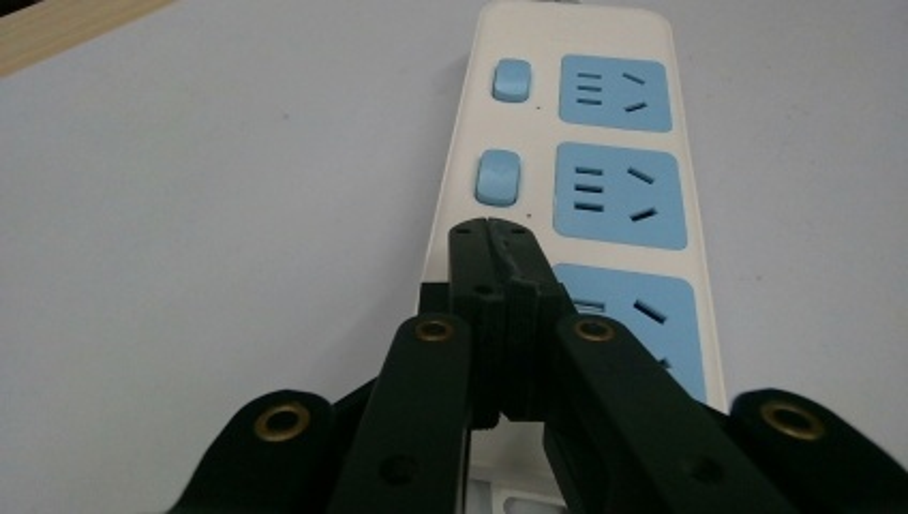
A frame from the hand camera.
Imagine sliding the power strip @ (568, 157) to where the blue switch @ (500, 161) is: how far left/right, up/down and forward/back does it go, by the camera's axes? left 2.0 centimetres, then down 0.2 centimetres, then back 0.3 centimetres
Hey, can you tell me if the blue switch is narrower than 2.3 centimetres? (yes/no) yes
